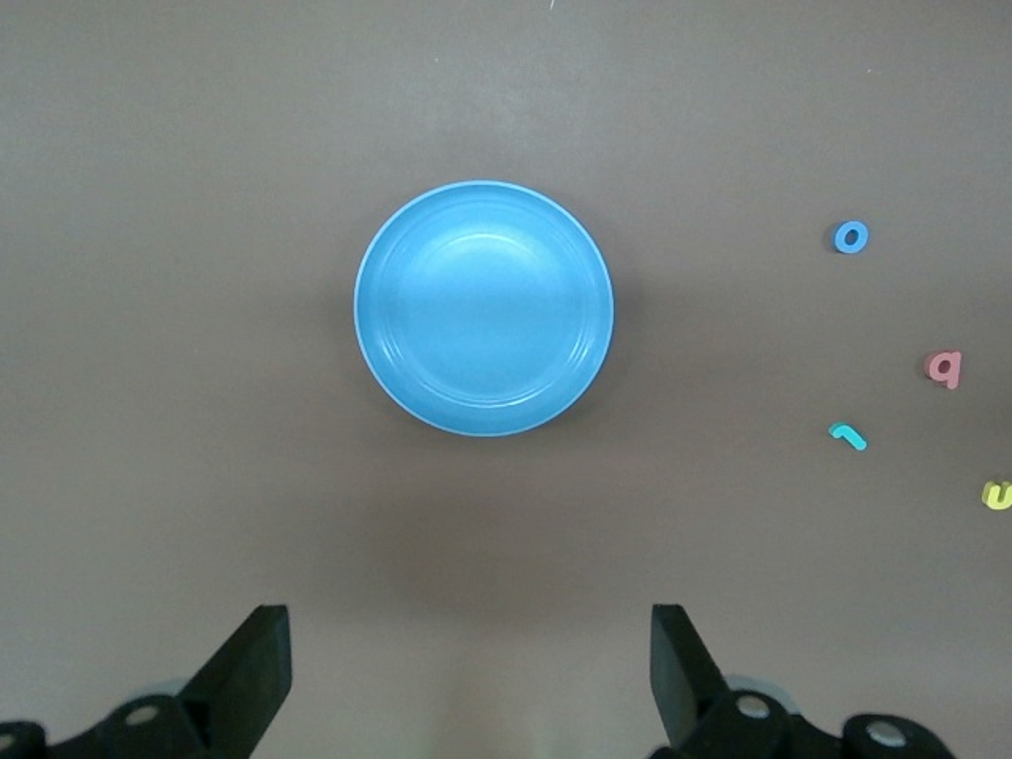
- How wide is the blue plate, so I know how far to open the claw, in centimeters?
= 19.9
